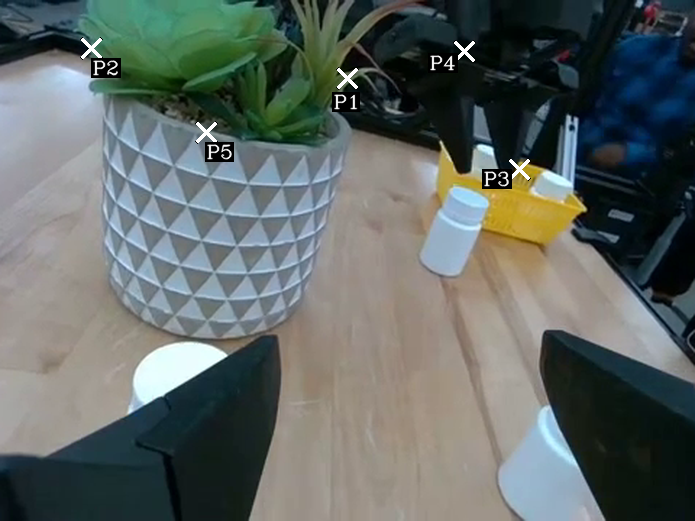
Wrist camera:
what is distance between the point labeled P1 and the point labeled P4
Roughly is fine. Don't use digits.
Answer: one hundred eighteen millimetres
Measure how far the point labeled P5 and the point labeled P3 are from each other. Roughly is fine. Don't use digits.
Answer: four hundred sixty-three millimetres
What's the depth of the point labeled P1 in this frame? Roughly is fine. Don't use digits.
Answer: two hundred sixty millimetres
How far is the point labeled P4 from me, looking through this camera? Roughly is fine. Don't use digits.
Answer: three hundred twenty-nine millimetres
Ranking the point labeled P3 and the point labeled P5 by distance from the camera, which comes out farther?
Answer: the point labeled P3
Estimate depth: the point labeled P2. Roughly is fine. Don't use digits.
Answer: two hundred twenty-six millimetres
